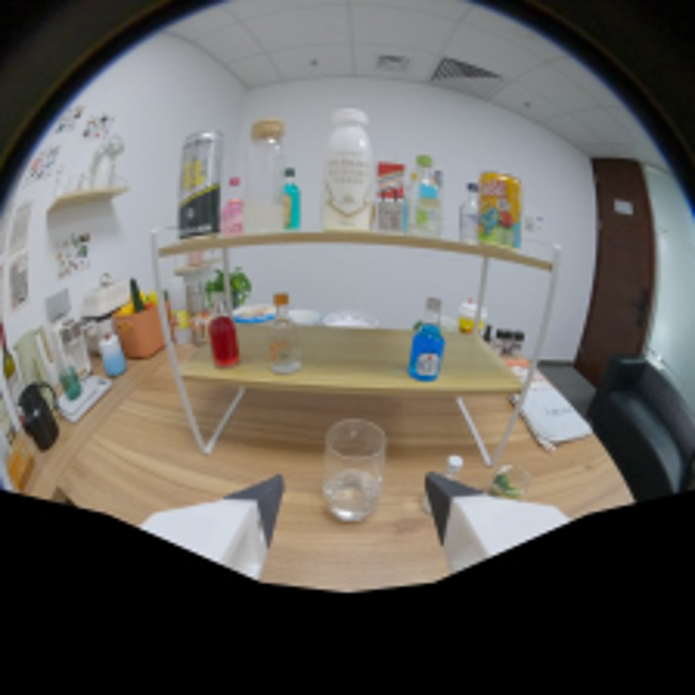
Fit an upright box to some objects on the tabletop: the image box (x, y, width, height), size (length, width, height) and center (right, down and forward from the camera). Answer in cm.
1. clear drinking glass: [323, 419, 65, 102]; [6.8, 6.4, 13.4]; [0.7, 15.7, 29.1] cm

